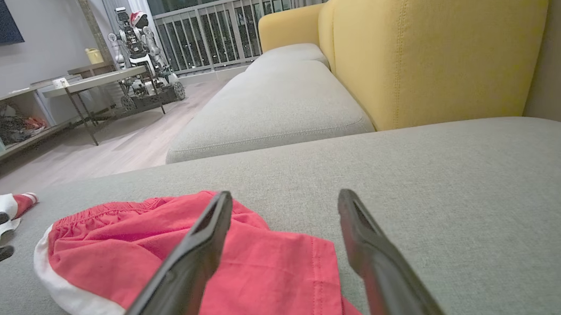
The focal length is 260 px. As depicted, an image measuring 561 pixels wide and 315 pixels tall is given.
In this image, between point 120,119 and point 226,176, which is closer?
point 226,176

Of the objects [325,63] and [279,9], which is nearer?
[325,63]

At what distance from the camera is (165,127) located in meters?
2.07

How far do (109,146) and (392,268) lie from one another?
2246 mm

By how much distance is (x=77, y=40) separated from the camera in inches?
110.91

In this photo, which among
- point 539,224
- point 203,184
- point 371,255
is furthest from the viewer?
point 203,184

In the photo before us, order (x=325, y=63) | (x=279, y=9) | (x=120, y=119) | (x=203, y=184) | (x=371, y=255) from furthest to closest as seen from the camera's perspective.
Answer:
(x=279, y=9)
(x=120, y=119)
(x=325, y=63)
(x=203, y=184)
(x=371, y=255)

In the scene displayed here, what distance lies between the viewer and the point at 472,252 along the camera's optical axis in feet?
0.70

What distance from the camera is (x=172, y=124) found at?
83.58 inches

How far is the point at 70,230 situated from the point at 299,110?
550mm

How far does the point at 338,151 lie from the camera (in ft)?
1.33

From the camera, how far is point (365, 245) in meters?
0.08

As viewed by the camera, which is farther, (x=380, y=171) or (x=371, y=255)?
(x=380, y=171)

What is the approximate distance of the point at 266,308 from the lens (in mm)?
163

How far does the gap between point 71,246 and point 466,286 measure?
0.31 meters

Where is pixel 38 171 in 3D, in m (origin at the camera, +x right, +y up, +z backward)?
(-1.647, -0.093, -1.755)

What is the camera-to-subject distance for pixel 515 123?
413 mm

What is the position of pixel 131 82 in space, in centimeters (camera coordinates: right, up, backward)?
(-158.9, 80.3, -281.3)

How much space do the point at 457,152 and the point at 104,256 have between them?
398mm

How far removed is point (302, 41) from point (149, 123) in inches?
62.83

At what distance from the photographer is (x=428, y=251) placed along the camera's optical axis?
22.1cm

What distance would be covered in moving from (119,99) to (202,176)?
327.0 centimetres

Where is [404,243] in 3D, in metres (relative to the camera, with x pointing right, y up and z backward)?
(0.108, -0.075, -0.232)
